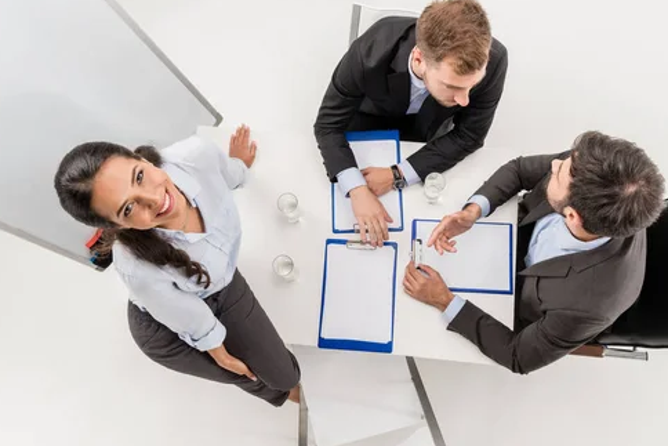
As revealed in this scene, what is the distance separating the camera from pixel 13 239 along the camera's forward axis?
2.66m

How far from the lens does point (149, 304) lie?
141cm

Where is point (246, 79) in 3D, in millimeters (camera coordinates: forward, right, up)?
(2748, -472, 776)

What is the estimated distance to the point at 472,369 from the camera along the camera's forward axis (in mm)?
2330

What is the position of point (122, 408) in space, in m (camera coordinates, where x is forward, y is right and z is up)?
(2.40, -0.98, -0.86)

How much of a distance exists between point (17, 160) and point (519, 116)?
7.14ft

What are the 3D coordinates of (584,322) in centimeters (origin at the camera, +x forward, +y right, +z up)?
(133, 67, -26)

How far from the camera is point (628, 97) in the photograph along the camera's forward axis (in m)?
2.50

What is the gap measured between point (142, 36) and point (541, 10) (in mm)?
2030

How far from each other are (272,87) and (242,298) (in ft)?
4.79

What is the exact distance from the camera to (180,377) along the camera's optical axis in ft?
7.97

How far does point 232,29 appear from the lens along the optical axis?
281 cm

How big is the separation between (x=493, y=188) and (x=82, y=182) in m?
1.15

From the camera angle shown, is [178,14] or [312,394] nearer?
[312,394]

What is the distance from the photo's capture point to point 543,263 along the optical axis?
4.83 feet

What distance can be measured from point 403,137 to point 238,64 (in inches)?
48.5

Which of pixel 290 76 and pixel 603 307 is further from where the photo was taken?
pixel 290 76

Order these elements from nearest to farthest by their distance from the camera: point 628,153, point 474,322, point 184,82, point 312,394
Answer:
point 628,153 < point 474,322 < point 312,394 < point 184,82

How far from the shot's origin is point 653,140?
2.43 metres

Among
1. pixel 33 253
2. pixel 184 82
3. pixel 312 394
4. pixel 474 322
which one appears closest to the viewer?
pixel 474 322

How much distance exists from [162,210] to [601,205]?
108 cm

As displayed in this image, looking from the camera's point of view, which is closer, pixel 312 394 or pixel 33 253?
pixel 312 394

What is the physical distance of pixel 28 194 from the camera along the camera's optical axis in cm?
182
